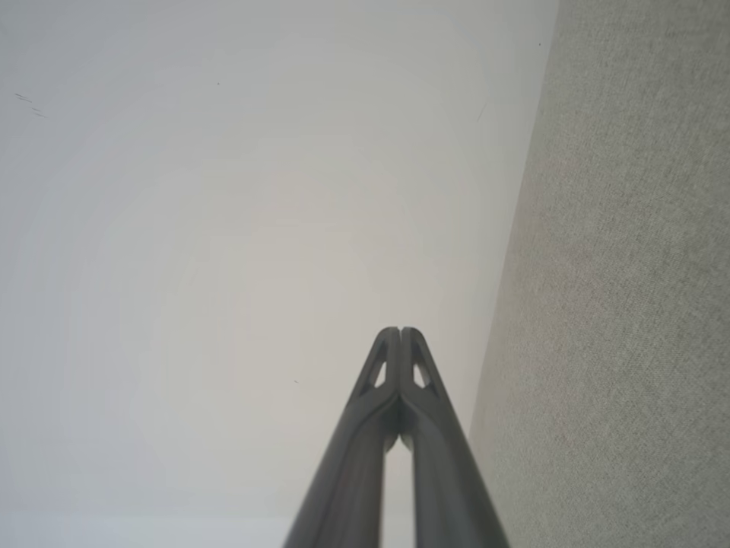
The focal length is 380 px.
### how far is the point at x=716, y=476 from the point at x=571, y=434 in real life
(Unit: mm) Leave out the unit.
111

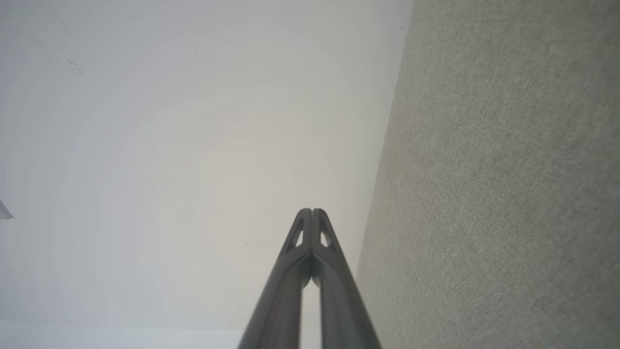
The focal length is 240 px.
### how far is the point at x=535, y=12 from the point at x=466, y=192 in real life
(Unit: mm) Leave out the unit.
117

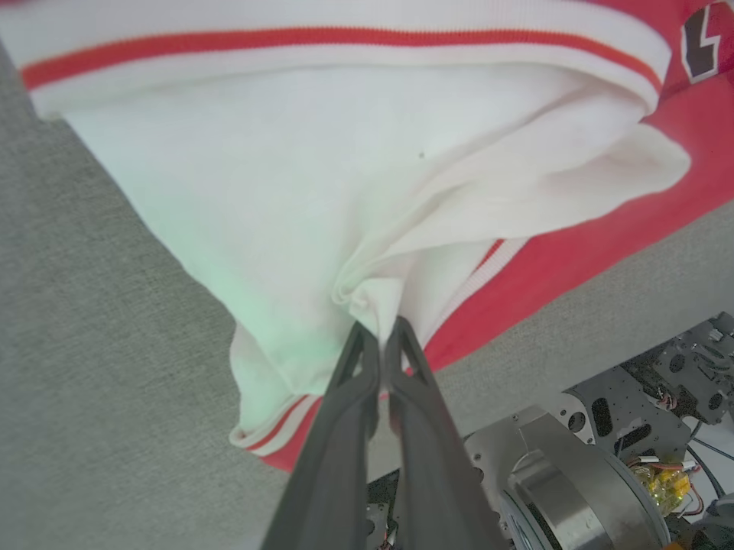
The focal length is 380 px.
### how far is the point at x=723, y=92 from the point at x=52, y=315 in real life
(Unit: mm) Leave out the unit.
270

